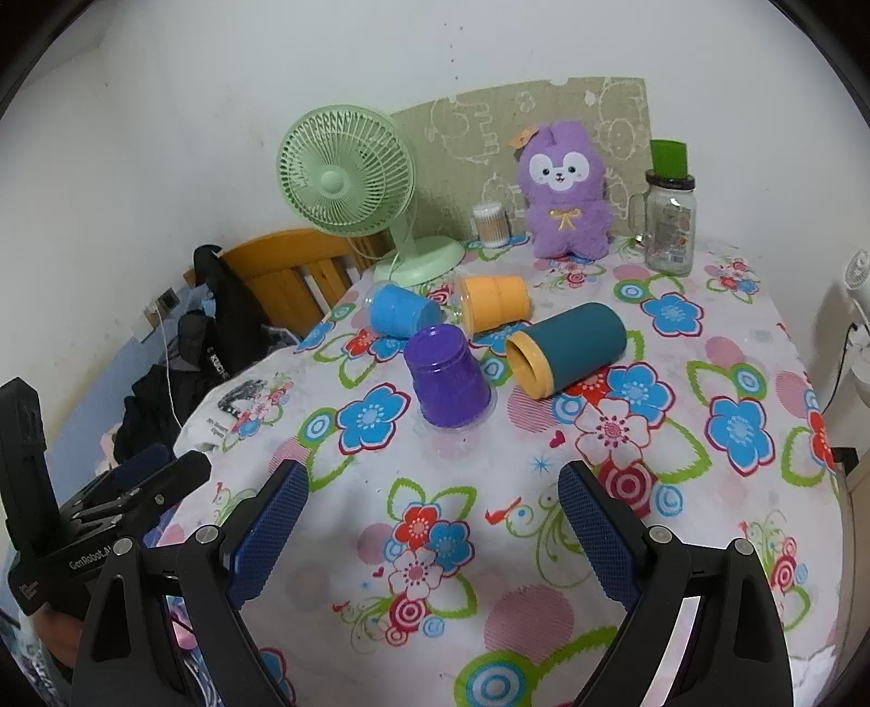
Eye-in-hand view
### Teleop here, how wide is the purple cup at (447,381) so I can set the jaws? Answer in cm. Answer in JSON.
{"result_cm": 6.0}

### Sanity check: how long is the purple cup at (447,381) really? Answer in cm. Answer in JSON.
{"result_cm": 9.4}

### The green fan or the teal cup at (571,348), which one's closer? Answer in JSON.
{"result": "teal cup"}

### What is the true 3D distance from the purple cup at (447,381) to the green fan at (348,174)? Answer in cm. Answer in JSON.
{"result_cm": 32.3}

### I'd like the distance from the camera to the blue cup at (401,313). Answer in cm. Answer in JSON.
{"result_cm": 39.4}

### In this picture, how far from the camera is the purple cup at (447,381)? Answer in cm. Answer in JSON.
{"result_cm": 27.0}

